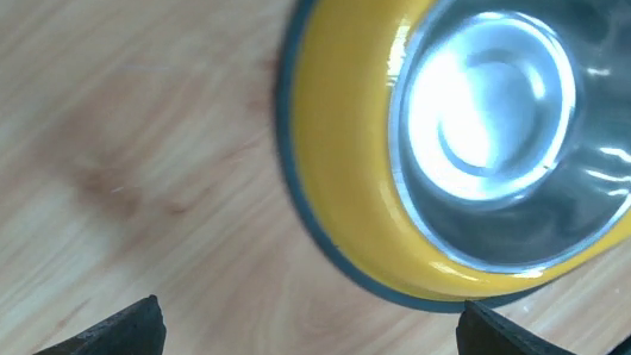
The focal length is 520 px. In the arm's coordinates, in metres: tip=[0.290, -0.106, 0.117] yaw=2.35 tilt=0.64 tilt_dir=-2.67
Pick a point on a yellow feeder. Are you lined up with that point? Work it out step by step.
Yellow feeder: at (526, 98)
Going straight down, the gripper lands at: (259, 222)
Offset right in the image: about 0.132 m
Offset up in the image: about 0.061 m
Image right, in the arm's axes = (cos(yaw), sin(yaw)) = (cos(2.35), sin(2.35)) = (-0.703, 0.711)
Image up, in the arm's axes = (-sin(yaw), cos(yaw)) = (-0.711, -0.703)
Move = offset right * image right + offset up * image up = 0.132 * (-0.703, 0.711) + 0.061 * (-0.711, -0.703) = (-0.136, 0.051) m
New position = tip + move = (0.290, -0.106) + (-0.136, 0.051) = (0.154, -0.055) m
Length of the move = sqrt((-0.136)^2 + 0.051^2) = 0.145 m
Lined up (within 0.02 m)? 0.145 >= 0.02, so no
